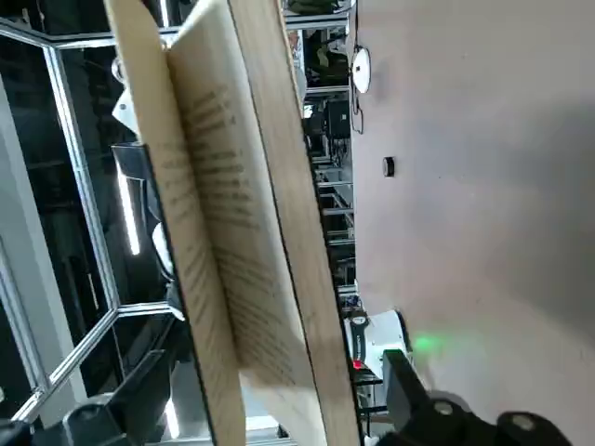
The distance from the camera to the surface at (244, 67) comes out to 11.2 cm.
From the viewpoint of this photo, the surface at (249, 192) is 13.1 cm away.
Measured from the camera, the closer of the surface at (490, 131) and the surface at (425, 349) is the surface at (490, 131).
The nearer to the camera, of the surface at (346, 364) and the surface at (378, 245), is the surface at (346, 364).
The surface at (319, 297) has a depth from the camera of 12.4 cm.
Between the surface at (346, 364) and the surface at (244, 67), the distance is 10.6 cm.
